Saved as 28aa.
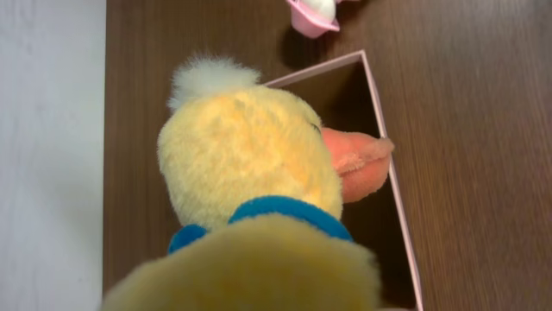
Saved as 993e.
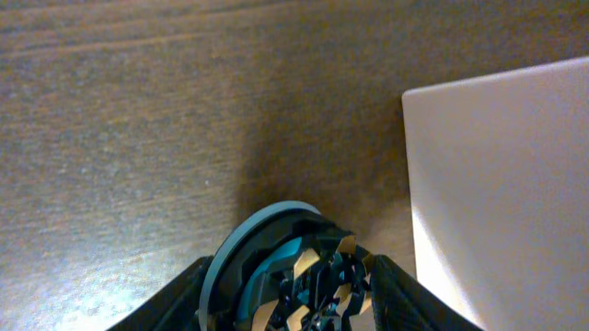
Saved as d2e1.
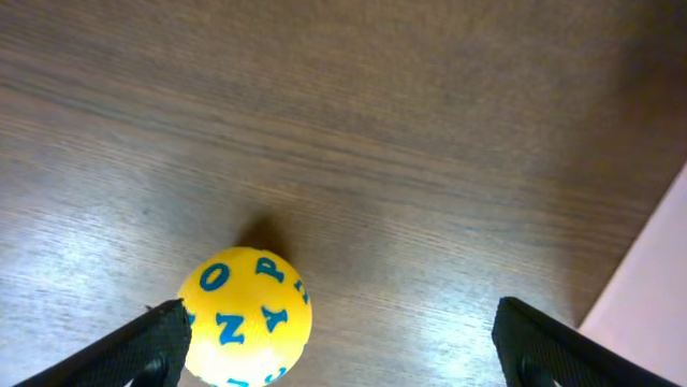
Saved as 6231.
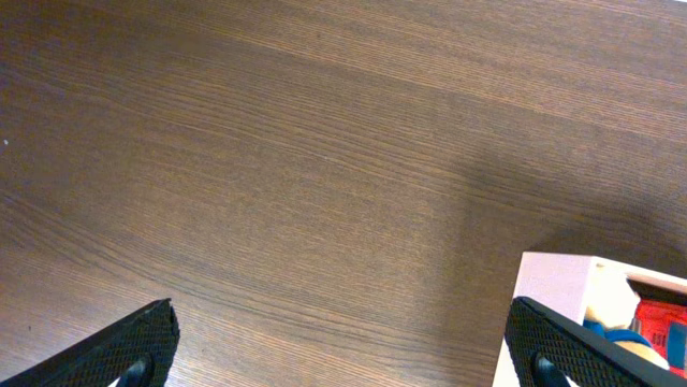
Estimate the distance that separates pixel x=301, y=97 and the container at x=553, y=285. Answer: 0.285 m.
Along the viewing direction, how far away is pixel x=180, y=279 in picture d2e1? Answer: 0.205 m.
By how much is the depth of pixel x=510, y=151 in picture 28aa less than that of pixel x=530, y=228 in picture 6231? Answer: 0.089 m.
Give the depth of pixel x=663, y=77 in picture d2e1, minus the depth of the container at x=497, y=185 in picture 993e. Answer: 0.097 m.
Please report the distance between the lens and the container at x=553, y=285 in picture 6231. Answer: 0.261 m.
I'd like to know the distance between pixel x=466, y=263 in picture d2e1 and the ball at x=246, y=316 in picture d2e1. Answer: 0.127 m.
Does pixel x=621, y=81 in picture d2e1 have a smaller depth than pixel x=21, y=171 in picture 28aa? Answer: Yep.
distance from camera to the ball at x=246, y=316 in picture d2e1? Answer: 0.144 m.
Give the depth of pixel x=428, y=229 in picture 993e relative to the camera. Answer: 0.109 m.
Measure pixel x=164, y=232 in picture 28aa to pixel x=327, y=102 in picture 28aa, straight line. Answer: 0.300 m.
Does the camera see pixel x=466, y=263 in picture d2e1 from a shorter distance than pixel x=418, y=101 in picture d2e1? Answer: Nope.
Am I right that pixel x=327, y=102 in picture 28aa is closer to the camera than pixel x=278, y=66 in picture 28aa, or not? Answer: Yep.
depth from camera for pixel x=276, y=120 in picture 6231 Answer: 0.366 m.
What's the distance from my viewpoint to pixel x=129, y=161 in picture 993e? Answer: 0.104 m.
